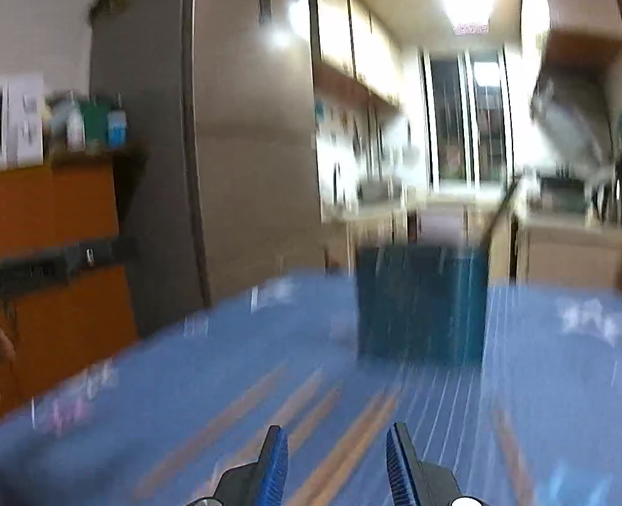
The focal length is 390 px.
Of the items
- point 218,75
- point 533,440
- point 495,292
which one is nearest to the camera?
point 533,440

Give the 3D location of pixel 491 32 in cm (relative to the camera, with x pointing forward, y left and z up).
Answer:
(272.1, -147.8, 200.6)

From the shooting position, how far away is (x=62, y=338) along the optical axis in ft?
2.714

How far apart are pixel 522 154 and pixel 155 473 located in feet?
11.704

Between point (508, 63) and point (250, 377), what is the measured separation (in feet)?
11.994

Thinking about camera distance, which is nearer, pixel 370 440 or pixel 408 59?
pixel 370 440

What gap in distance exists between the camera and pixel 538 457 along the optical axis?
0.229 meters

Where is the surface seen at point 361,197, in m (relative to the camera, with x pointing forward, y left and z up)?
(3.333, -0.424, 0.486)

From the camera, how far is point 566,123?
6.606 ft

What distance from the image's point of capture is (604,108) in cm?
163.2

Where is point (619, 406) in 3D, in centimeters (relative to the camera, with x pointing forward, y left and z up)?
(26.6, -30.1, -13.2)

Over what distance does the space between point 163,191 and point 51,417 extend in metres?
0.768

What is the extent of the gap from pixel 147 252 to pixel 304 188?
0.556 metres

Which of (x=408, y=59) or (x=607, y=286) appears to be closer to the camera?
(x=607, y=286)

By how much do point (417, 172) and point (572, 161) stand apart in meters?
1.482

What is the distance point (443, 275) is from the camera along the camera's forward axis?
1.223 feet

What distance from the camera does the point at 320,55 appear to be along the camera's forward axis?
1.932 m

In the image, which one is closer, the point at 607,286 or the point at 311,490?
the point at 311,490

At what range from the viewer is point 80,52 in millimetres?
1155

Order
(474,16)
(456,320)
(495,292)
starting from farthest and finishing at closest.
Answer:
(474,16), (495,292), (456,320)

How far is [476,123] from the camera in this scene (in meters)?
3.242

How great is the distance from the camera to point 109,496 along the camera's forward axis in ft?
0.743

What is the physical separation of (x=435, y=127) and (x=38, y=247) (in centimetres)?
339.4
